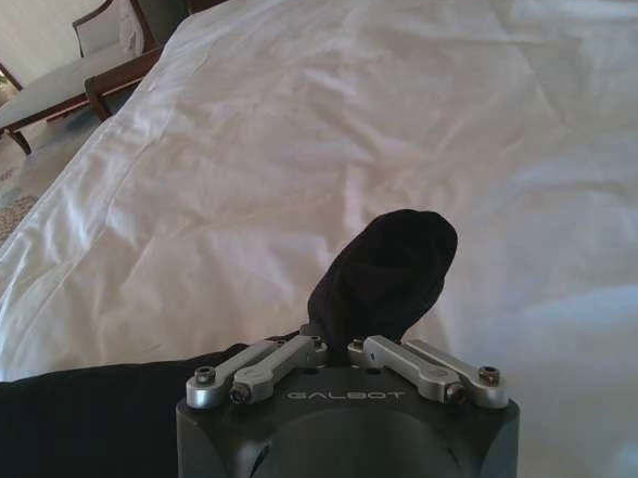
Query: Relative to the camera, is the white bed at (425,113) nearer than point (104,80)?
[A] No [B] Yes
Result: [B]
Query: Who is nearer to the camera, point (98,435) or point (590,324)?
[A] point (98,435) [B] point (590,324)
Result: [B]
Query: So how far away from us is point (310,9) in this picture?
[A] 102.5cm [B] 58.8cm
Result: [A]
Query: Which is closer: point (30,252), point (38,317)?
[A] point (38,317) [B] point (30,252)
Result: [A]
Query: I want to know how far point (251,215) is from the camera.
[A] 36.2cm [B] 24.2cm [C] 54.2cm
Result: [C]
